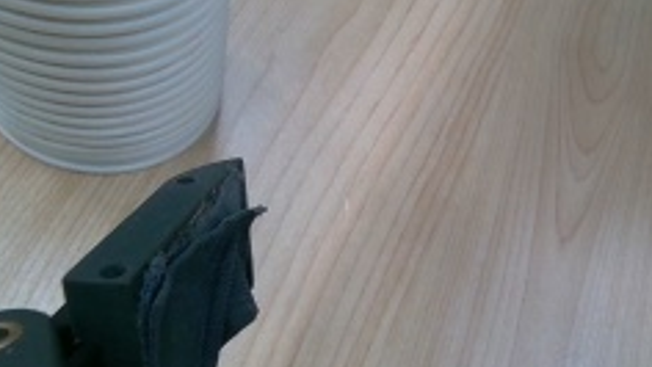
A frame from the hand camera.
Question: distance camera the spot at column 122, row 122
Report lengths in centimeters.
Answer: Approximately 17.5 cm.

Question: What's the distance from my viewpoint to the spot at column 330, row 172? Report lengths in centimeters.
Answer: Approximately 21.1 cm.

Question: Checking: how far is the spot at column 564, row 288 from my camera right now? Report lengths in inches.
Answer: Approximately 8.2 in.

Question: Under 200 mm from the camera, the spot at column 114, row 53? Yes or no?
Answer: Yes.

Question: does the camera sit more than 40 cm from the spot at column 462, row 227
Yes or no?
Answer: No.

